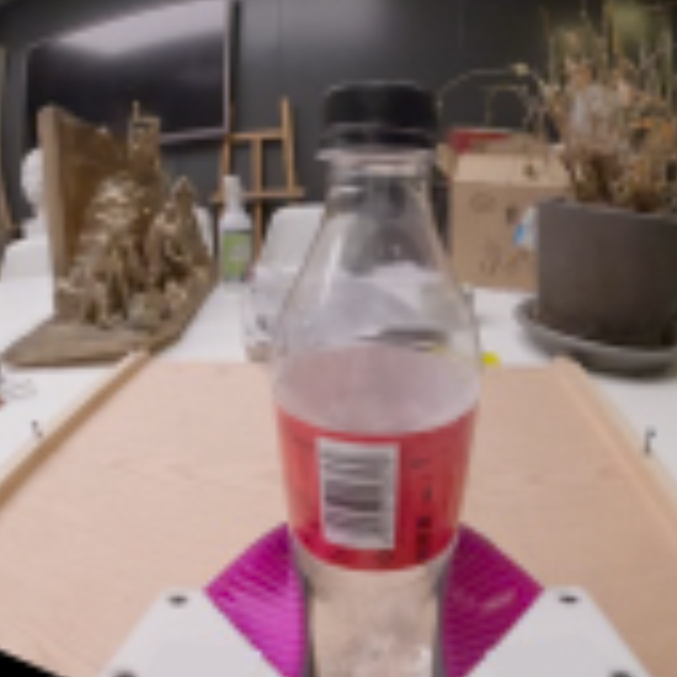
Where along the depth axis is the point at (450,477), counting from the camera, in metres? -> 0.100 metres
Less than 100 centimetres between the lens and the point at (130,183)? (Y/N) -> Y
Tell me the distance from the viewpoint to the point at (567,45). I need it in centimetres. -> 204.6 centimetres
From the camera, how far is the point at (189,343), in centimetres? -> 65.5 centimetres
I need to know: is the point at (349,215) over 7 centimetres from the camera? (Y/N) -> Y
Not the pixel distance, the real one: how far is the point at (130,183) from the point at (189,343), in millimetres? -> 344 millimetres
